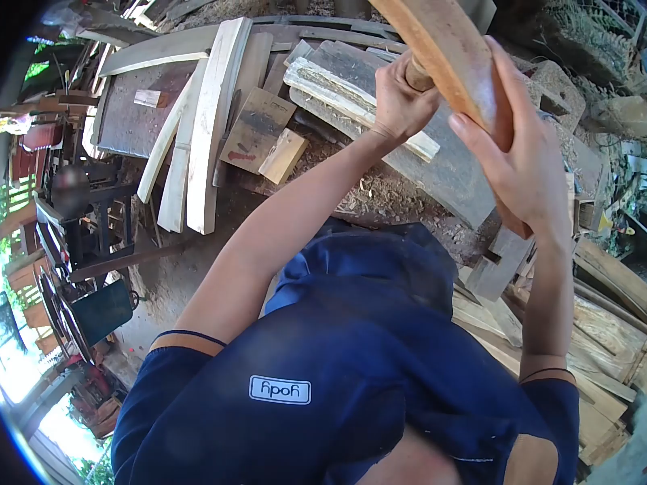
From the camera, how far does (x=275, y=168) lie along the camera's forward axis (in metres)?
0.572

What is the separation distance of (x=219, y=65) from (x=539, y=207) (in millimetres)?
693

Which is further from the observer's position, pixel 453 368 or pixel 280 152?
pixel 280 152

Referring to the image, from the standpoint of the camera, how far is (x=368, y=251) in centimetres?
34.3

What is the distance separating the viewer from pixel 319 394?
5.17 inches

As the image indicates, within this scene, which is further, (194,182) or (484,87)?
(194,182)

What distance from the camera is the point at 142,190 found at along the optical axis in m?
0.703

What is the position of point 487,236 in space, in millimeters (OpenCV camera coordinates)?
(417, -16, 535)

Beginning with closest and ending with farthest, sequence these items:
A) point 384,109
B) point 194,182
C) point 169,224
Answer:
point 384,109 < point 194,182 < point 169,224

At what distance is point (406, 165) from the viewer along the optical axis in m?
0.410

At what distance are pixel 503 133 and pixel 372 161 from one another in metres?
0.142

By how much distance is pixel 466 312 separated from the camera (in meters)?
0.996

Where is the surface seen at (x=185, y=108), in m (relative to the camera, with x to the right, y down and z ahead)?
(-0.405, -0.378, 0.558)

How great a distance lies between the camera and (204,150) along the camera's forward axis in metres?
0.569

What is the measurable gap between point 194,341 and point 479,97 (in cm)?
27.9

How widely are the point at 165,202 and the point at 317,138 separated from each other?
20.94 inches

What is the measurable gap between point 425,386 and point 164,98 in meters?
0.985

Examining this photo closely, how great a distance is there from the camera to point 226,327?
0.183 m

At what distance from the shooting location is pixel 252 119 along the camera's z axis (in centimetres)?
51.9

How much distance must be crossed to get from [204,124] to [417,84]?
0.558 meters

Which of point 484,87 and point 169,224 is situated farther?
point 169,224

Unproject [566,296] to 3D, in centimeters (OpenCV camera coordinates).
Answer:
(23.8, 5.4, 15.3)

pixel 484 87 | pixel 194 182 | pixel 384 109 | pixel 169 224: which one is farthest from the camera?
pixel 169 224
